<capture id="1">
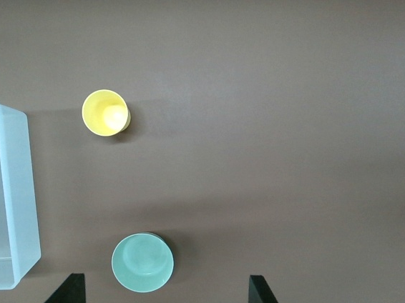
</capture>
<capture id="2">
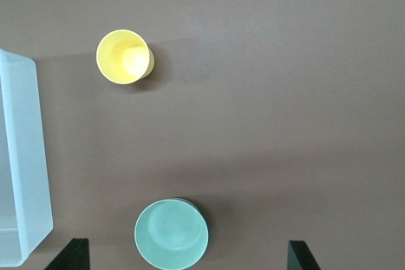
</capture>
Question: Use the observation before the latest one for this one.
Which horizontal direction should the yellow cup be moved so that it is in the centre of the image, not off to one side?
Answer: Right.

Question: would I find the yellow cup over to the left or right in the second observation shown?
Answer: Left.

